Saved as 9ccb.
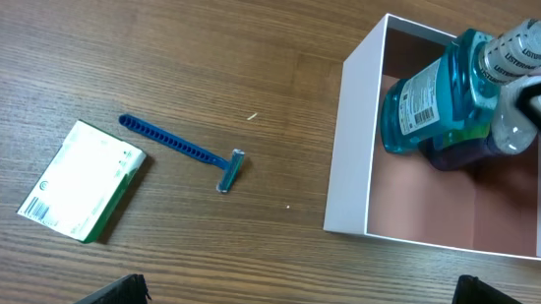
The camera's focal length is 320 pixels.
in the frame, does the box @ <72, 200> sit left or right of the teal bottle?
Left.
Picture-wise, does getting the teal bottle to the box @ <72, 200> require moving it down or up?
Down.
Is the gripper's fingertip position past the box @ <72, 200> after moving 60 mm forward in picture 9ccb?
No.
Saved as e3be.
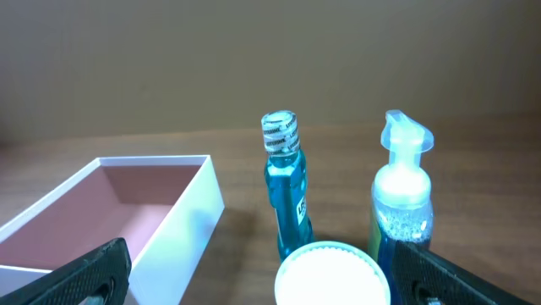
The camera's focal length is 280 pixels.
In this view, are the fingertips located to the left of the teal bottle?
Yes.
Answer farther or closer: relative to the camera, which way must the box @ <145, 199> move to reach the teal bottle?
Closer.
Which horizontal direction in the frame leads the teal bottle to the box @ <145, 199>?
Left.
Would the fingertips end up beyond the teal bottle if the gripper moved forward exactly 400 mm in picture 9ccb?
Yes.
